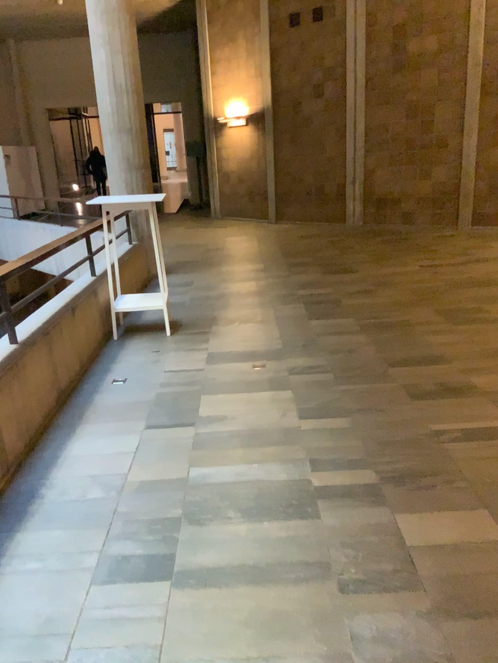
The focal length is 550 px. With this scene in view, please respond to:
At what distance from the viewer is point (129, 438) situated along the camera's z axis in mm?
3119

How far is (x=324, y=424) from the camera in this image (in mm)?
3150

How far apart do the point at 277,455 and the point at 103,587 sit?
1.11 metres

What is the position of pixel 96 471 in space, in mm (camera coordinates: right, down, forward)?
(-766, 742, 2789)

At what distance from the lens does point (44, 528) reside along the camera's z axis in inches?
93.5

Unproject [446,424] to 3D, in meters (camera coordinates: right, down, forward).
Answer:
(1.10, 0.56, 3.07)

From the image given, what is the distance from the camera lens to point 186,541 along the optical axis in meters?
2.26

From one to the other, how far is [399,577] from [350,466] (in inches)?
29.7

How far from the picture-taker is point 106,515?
244 cm

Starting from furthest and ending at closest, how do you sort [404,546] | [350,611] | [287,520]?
[287,520] → [404,546] → [350,611]

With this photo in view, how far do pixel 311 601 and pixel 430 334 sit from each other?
299cm

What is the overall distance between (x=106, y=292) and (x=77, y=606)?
3097 millimetres

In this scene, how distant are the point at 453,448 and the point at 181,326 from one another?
2.79m

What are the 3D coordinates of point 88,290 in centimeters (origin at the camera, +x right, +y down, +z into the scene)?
(-125, -27, 433)

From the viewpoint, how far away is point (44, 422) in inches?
129

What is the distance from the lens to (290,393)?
141 inches

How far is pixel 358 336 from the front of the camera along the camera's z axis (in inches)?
178

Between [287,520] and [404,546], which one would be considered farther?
[287,520]

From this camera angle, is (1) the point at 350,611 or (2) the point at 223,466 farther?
(2) the point at 223,466

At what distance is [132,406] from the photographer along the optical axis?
3510 millimetres

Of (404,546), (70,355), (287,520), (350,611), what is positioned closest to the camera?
(350,611)

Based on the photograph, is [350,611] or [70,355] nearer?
[350,611]

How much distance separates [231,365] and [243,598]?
224 centimetres
